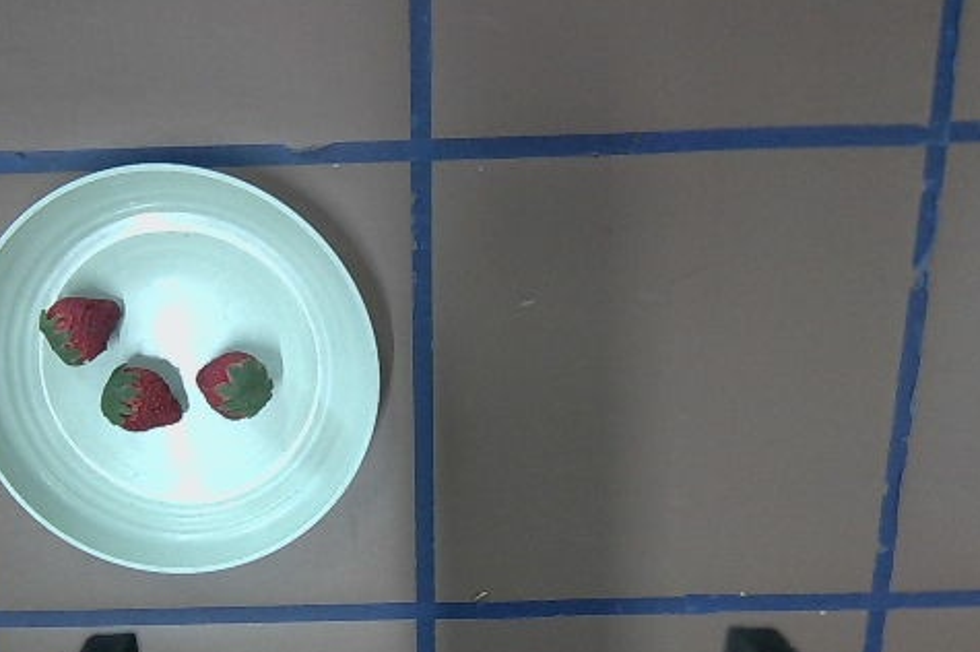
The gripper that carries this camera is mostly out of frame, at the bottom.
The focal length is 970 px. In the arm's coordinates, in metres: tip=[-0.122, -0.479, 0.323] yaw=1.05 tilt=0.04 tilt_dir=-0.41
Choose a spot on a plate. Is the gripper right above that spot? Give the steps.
Plate: at (213, 269)
Going straight down, the gripper lands at: (396, 335)
Gap right in the image ≈ -0.087 m
Gap up in the image ≈ 0.034 m
Image right, in the arm's axes = (cos(yaw), sin(yaw)) = (cos(1.05), sin(1.05)) = (0.498, 0.867)
Image up, in the arm's axes = (-sin(yaw), cos(yaw)) = (-0.867, 0.498)
Move = gap right × image right + gap up × image up = -0.087 × (0.498, 0.867) + 0.034 × (-0.867, 0.498) = (-0.073, -0.058) m
Goal = tip + move = (-0.122, -0.479) + (-0.073, -0.058) = (-0.195, -0.537) m
Distance to move = √((-0.073)² + (-0.058)²) = 0.093 m
Lined up (within 0.02 m)? 0.093 ≥ 0.02, so no
